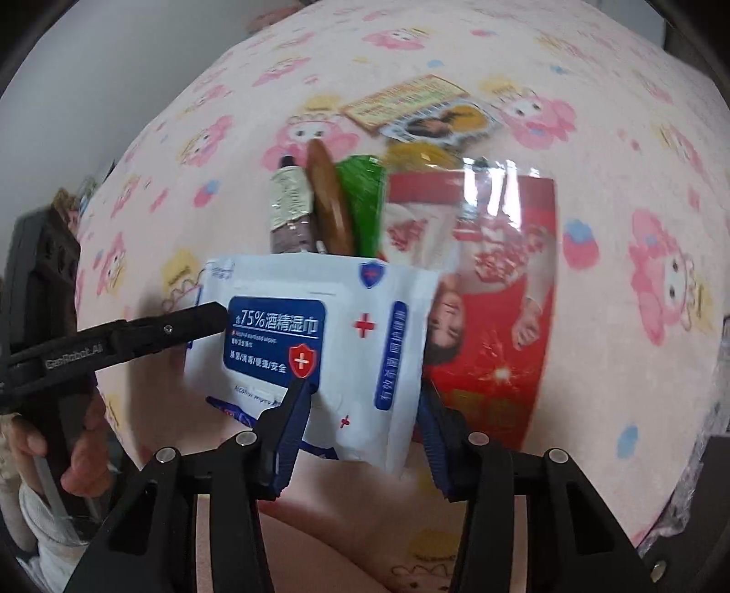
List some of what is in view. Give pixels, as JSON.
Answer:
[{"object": "white wall", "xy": [91, 68]}]

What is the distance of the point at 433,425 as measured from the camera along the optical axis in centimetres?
8.7

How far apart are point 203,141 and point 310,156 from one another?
0.695 ft

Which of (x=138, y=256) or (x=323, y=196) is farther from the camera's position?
(x=138, y=256)

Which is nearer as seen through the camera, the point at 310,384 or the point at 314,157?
the point at 310,384

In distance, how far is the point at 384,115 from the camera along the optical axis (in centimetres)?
18.9

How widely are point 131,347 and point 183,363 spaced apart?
10.0 cm

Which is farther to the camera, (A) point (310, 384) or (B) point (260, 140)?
(B) point (260, 140)

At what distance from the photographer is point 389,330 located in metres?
0.12

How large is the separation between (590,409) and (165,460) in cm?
18.1

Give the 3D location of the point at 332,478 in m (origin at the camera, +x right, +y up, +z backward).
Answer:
(-0.016, -0.094, -0.139)

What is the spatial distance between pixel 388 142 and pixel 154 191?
312 mm

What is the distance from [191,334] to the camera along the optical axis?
136 mm

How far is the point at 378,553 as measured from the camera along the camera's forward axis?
0.400 feet

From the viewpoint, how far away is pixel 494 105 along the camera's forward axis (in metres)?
0.17

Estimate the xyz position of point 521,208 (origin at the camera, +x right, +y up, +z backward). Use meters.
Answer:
(0.079, 0.051, -0.116)

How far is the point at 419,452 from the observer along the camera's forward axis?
0.423 feet

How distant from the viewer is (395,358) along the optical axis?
115 mm
